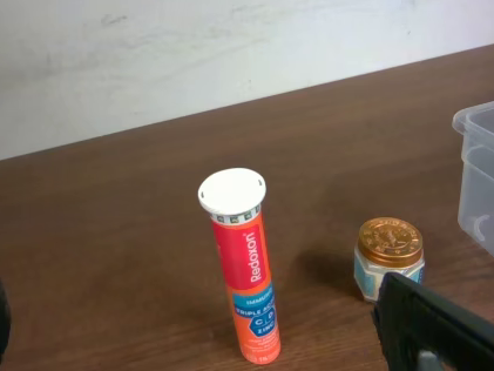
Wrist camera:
Operator: For a two-finger grasp, how wide is the white cap at x=232, y=189, in cm?
Robot: around 3.2 cm
Operator: Of the two, the white cap at x=232, y=189 and the small gold-lidded jar at x=388, y=251, which one is farther back?
Robot: the small gold-lidded jar
